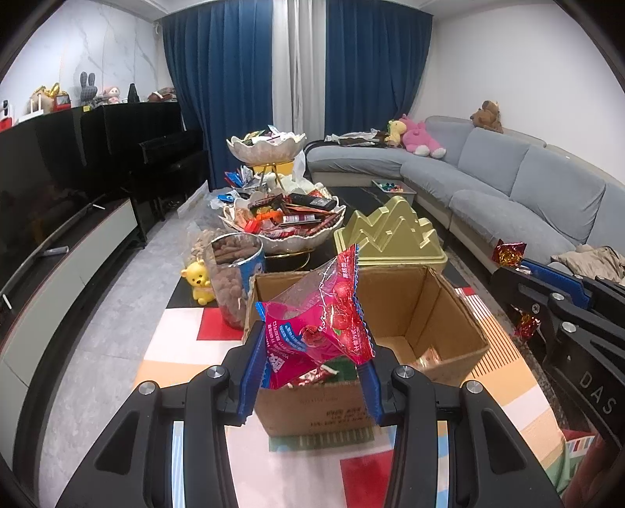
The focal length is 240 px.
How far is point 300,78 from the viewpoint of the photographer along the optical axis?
6.262ft

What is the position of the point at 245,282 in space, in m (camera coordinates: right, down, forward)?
(-0.093, 0.024, 0.340)

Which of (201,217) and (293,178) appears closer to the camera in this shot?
(201,217)

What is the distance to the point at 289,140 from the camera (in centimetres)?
46.8

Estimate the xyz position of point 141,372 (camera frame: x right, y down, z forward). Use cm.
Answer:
(-28.5, 18.1, 30.3)

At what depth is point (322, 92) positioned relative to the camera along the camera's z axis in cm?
205.0

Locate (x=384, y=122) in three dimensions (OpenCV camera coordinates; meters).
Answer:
(0.840, -1.603, 2.265)

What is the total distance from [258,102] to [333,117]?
2.655 feet

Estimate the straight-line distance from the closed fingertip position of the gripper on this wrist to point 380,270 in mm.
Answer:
183

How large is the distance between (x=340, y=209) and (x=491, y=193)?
4.328ft

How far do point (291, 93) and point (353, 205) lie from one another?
194.6 centimetres

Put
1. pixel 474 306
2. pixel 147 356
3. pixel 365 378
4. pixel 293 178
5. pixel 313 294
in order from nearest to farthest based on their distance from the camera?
pixel 365 378 → pixel 313 294 → pixel 147 356 → pixel 474 306 → pixel 293 178

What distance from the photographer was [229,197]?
0.717m

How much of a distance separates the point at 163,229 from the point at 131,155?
0.710m

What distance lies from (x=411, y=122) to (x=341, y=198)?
200.0 centimetres

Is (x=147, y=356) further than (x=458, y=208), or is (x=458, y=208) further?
(x=458, y=208)

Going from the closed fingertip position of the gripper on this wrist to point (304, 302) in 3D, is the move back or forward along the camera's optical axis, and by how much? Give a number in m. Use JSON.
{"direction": "back", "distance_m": 0.025}

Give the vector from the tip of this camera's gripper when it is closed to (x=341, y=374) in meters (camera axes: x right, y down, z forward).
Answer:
(0.043, 0.113, 0.170)

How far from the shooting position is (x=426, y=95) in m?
2.074

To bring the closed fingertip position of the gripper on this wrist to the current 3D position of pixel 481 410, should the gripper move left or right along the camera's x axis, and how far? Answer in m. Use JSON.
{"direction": "right", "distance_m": 0.052}

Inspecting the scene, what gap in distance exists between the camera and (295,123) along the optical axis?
2.173 metres

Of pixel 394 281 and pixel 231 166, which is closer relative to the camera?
pixel 394 281

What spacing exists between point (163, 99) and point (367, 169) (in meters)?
2.134

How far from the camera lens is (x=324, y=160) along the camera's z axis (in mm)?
1736

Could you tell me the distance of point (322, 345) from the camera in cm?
9.5

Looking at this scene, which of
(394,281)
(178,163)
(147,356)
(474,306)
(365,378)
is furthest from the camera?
(178,163)

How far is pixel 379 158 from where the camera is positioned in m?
1.716
